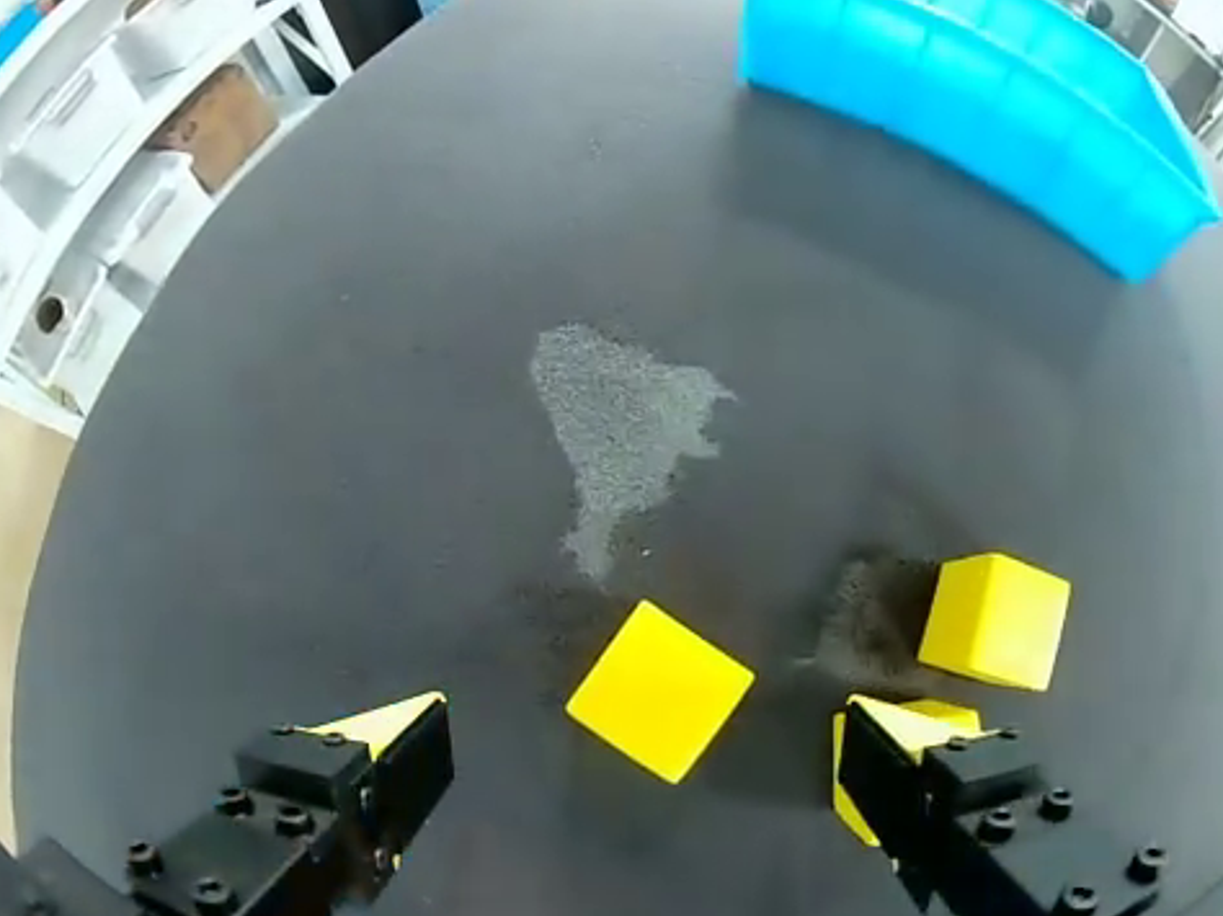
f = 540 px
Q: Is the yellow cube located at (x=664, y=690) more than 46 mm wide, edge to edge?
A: nope
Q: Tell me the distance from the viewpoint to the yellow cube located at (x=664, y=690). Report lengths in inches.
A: about 4.4 in
